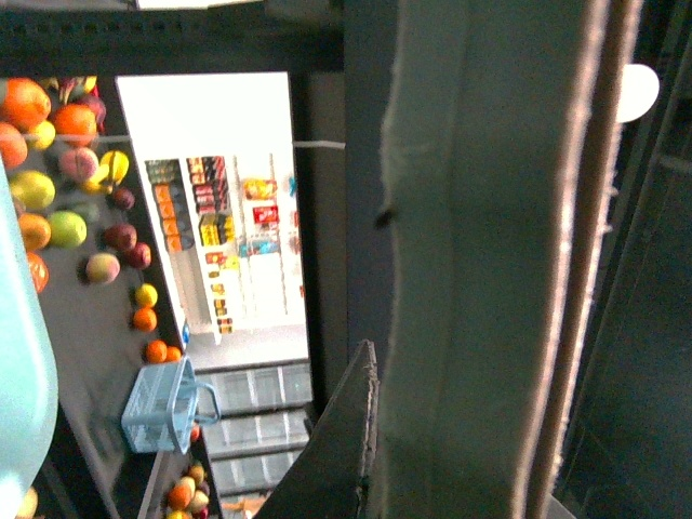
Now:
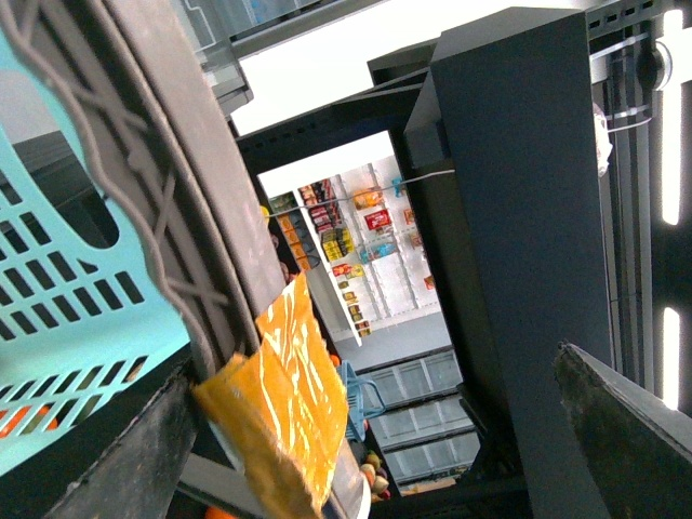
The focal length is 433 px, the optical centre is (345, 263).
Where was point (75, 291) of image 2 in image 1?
out of view
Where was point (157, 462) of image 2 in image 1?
on the gripper
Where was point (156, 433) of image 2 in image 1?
on the gripper
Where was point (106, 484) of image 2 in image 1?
on the gripper
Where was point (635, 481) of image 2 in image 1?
on the gripper
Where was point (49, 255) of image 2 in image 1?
out of view
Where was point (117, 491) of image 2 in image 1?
on the gripper
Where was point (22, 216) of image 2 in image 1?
out of view
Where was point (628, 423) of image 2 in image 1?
on the gripper
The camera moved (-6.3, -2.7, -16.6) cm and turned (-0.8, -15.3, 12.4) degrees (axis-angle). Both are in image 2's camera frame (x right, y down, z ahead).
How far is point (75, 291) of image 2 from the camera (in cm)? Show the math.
Same point in image 1: out of view, so can't triangulate
Depth by eye ≈ 27.7 cm
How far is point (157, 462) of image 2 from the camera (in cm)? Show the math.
Same point in image 1: it moves with the camera, so can't triangulate
Depth by eye ≈ 7.7 cm
